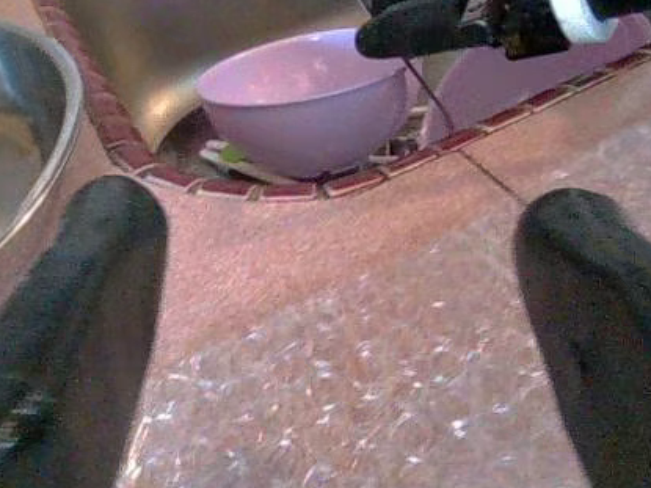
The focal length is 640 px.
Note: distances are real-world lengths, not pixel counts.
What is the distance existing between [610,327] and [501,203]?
0.12 m

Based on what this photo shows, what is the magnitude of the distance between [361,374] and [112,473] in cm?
8.6

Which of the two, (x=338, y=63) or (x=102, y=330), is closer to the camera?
(x=102, y=330)

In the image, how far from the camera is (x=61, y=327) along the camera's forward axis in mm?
66

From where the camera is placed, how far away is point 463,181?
0.20m

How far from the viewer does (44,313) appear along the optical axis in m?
0.07

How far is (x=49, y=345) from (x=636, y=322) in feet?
0.21

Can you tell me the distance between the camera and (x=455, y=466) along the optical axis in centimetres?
13.8

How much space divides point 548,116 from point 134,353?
7.00 inches

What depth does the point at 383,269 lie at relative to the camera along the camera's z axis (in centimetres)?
17.8

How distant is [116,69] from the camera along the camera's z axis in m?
0.39

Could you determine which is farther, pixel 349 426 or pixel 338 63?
pixel 338 63

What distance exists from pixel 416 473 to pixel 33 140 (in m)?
0.17

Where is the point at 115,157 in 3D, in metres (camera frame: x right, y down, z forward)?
(-0.075, -0.031, 0.219)

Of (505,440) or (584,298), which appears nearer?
(584,298)

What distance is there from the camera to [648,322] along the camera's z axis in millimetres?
71

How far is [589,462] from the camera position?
0.09 meters

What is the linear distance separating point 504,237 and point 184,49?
0.34 meters

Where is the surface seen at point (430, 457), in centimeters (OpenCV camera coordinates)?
(2.2, 4.6, 14.0)

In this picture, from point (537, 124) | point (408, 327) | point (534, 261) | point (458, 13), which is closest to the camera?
point (534, 261)

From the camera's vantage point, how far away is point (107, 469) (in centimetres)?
7.6

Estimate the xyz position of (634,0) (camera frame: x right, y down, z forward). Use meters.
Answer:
(0.108, -0.085, 0.219)

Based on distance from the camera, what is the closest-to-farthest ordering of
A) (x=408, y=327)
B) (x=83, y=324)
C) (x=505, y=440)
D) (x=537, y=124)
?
(x=83, y=324) → (x=505, y=440) → (x=408, y=327) → (x=537, y=124)
